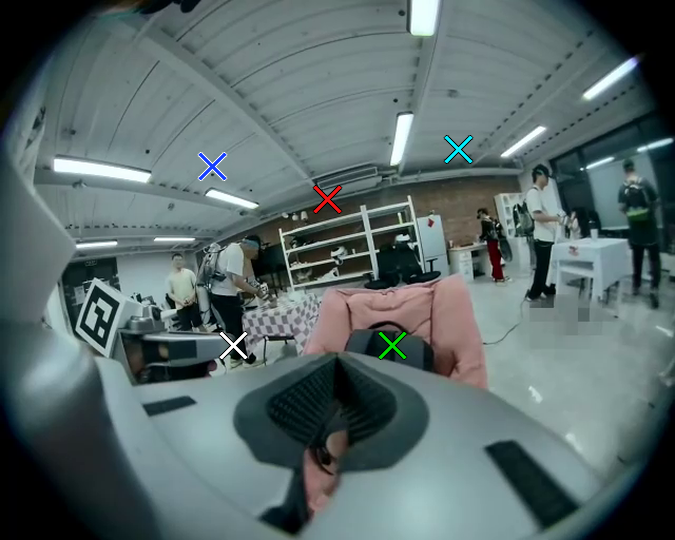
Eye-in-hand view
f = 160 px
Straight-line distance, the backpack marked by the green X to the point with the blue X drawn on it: 3.2 m.
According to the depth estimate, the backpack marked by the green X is 0.4 m from the camera.
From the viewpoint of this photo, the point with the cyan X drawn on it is 2.5 m away.
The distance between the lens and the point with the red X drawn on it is 3.9 m.
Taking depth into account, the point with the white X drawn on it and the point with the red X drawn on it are 4.2 m apart.
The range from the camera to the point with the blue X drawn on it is 1.8 m.
